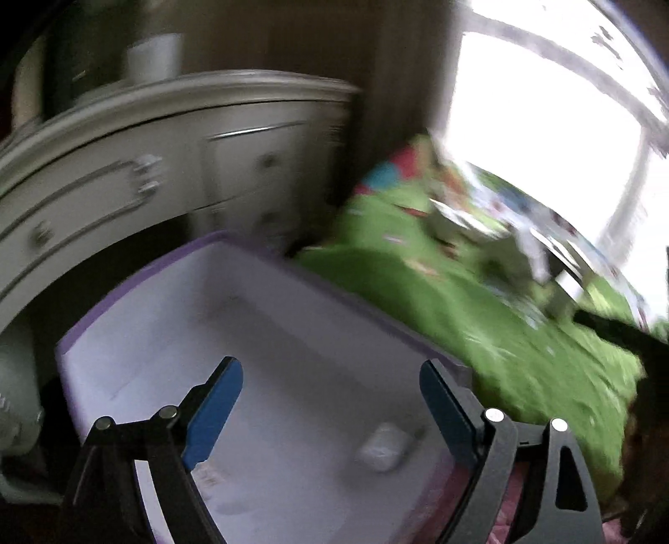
Question: please estimate depth for point column 526, row 380
I need it in meters. Just the number.
Answer: 0.182

Question: Can you tell if point column 372, row 351 is more than 0.1 m away from the camera? (yes/no)
Answer: yes

Question: depth from camera for the purple-rimmed bin at pixel column 267, row 334
I need it in meters. Just the number.
Answer: 0.316

Question: Find the real distance, not the image one, between the purple-rimmed bin at pixel column 267, row 334 and point column 526, row 380. I need it in meters. Just the number.
Answer: 0.298

Question: Which is the closer of the two, point column 319, row 162 or point column 171, row 324?
Answer: point column 171, row 324

Question: What's the range from the camera to point column 459, row 165 in meters? Just the number.
Answer: 0.544

